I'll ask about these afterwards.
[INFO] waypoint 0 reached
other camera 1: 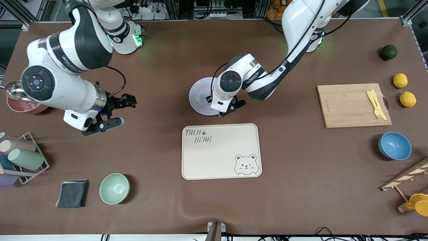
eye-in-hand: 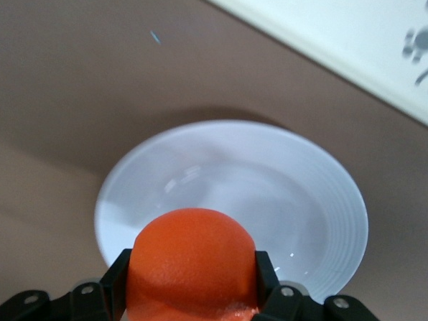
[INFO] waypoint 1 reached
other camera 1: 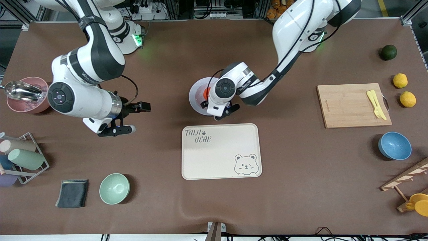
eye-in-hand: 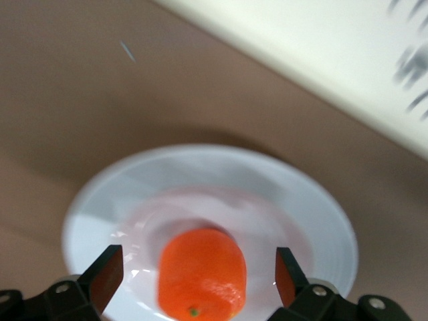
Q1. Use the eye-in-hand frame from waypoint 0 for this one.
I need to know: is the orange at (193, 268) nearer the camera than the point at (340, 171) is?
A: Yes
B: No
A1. A

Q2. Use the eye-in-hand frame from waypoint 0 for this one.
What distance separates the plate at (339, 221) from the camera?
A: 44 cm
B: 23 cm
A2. B

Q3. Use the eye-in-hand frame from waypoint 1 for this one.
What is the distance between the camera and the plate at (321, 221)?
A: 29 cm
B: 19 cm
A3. B

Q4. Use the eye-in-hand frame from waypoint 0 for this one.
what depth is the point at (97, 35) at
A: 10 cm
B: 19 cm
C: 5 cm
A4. B

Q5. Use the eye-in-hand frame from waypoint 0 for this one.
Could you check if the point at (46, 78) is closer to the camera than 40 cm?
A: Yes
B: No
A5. A

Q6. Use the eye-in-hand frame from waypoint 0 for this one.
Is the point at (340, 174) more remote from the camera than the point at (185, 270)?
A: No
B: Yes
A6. B

